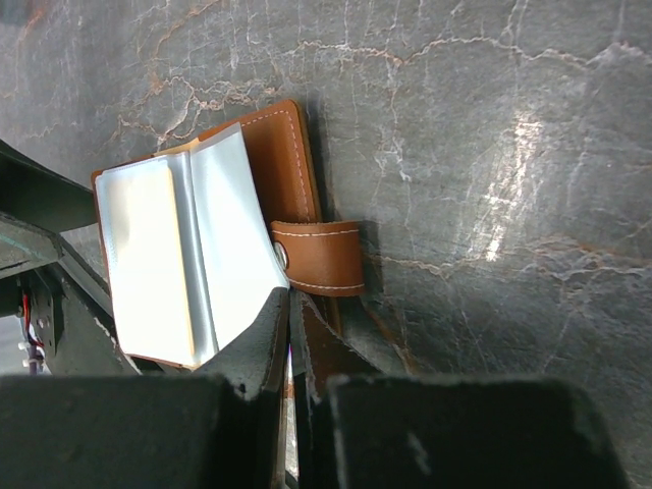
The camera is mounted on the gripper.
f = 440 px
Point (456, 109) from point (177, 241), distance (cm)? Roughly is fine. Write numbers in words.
Twelve centimetres.

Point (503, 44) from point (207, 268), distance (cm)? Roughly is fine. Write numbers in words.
Thirteen centimetres.

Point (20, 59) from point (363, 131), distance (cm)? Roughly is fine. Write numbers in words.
Thirty-eight centimetres.

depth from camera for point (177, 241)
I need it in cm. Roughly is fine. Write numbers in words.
Eighteen centimetres.

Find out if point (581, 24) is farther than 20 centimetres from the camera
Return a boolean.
False

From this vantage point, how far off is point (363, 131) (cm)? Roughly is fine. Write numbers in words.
Thirteen centimetres.

